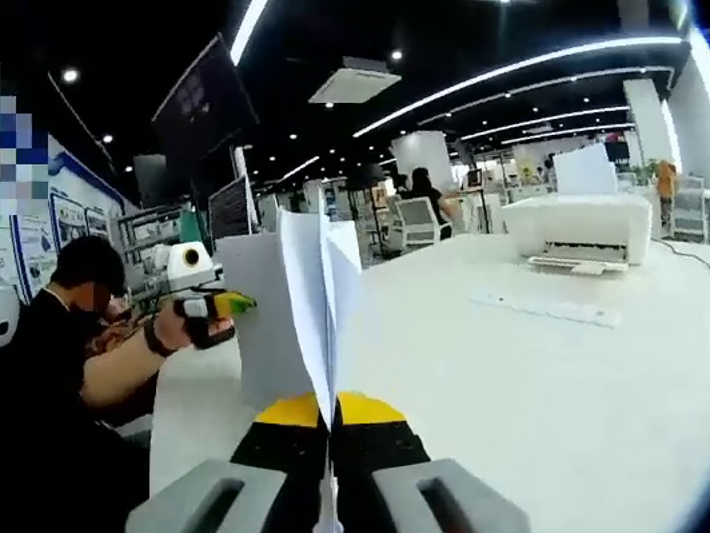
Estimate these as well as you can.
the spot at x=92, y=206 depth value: 244.0cm
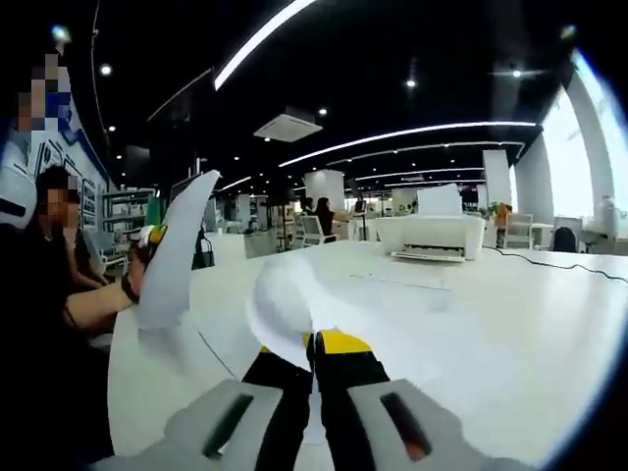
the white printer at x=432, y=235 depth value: 65.6cm
